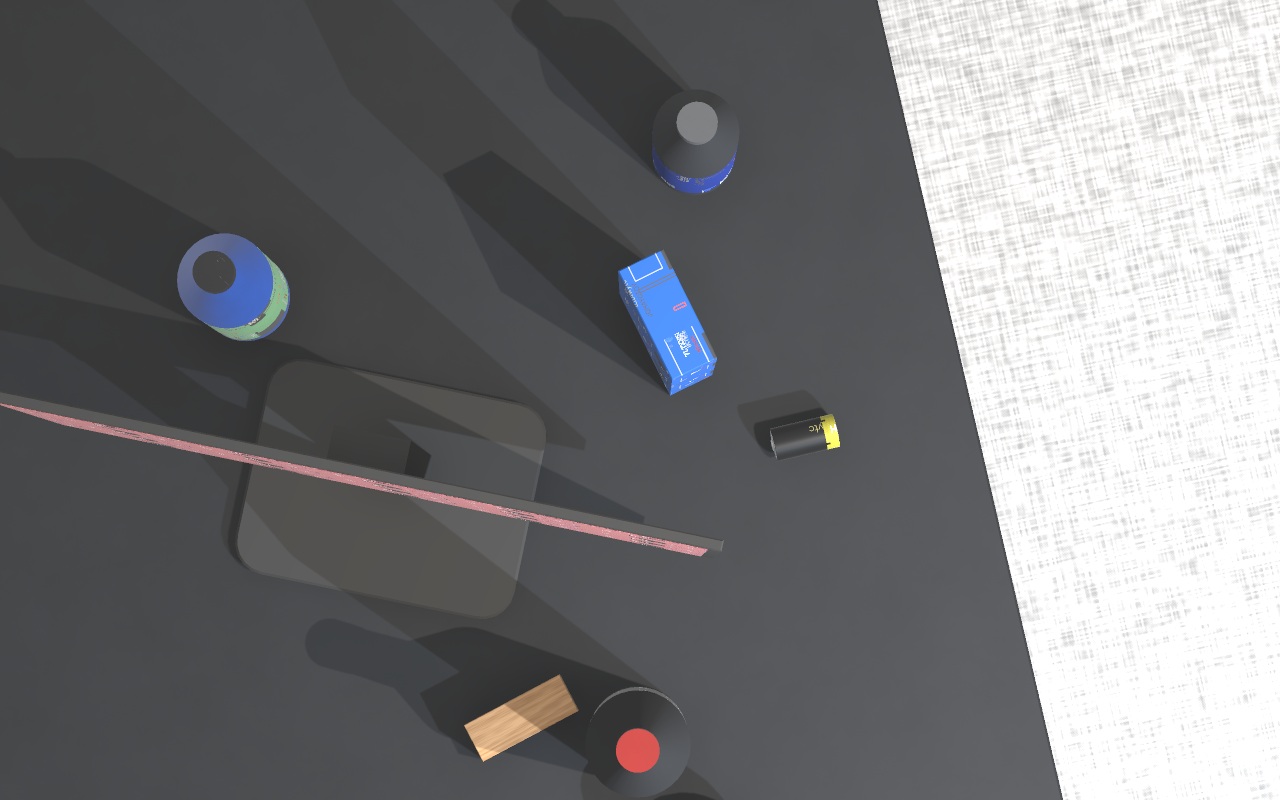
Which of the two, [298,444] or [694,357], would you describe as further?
[298,444]

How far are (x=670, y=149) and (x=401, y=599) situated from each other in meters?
0.413

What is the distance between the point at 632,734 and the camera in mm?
2447

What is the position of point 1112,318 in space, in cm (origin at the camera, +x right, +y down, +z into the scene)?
(45.2, -7.8, 340.5)

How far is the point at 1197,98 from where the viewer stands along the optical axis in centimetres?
341.7

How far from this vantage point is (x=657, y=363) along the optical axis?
8.835ft

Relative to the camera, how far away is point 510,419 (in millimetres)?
2751

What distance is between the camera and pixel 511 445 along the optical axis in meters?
2.750

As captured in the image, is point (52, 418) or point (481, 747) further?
point (481, 747)

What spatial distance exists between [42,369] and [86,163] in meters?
0.164

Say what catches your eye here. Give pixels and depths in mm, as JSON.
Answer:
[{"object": "battery", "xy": [804, 437], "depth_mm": 2734}, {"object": "block", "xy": [521, 717], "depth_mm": 2719}]

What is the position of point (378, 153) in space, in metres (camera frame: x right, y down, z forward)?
(-0.204, -0.192, 2.773)

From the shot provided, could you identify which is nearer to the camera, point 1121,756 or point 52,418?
point 52,418

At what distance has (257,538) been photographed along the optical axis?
274.5 centimetres

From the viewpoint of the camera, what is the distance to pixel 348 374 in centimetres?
275.3

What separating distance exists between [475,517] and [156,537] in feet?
0.814

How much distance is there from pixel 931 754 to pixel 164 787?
592 mm

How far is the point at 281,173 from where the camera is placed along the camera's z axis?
2772 mm
